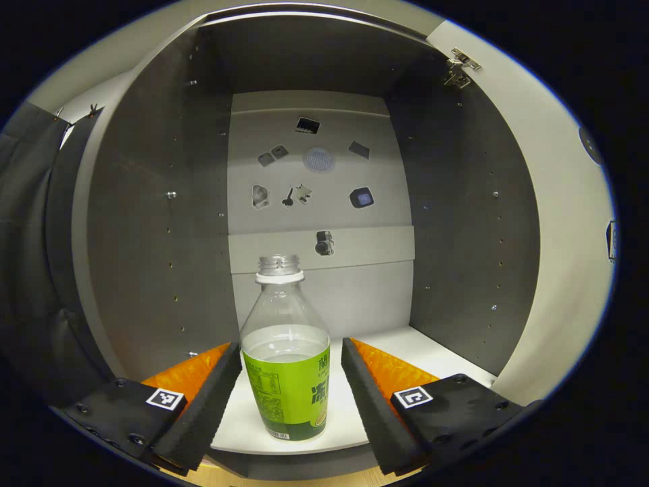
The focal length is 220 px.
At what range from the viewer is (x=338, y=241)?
40.0cm

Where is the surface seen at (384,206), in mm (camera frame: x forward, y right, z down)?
(425, 124, -84)

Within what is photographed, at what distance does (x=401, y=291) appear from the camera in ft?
1.41

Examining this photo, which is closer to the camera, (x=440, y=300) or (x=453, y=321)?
(x=453, y=321)

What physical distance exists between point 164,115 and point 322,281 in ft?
1.23

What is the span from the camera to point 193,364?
0.311 feet

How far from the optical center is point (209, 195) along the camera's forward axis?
0.27 m

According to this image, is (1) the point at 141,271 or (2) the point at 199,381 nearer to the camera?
(2) the point at 199,381

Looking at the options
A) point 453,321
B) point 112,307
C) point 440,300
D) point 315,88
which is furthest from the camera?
point 315,88

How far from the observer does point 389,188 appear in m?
0.43

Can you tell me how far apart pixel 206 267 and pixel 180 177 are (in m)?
0.13

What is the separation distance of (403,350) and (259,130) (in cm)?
56.4

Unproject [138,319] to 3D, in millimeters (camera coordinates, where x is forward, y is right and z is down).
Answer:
(98, -124, 60)

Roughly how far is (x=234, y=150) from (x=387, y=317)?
506mm

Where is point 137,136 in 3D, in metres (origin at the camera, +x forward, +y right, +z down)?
(0.094, -0.131, -0.092)

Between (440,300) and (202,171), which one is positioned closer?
(202,171)

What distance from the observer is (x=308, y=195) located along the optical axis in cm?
39.8

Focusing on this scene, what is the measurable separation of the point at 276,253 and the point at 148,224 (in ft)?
0.85

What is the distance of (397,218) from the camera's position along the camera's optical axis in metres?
0.43

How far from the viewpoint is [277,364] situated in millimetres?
111

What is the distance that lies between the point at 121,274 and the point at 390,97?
619mm

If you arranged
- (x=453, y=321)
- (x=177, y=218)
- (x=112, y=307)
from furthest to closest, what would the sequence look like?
(x=453, y=321) > (x=177, y=218) > (x=112, y=307)

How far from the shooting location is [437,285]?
1.171ft
